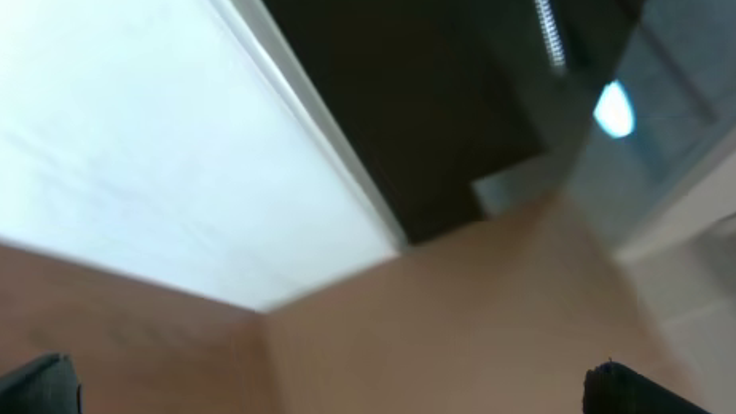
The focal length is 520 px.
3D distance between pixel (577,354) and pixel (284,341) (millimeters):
626
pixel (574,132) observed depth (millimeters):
1199
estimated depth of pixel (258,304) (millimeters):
1185
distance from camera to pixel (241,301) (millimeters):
1113
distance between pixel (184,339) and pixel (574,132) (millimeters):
934
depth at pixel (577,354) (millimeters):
1061
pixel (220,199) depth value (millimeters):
659
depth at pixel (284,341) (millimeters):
1191
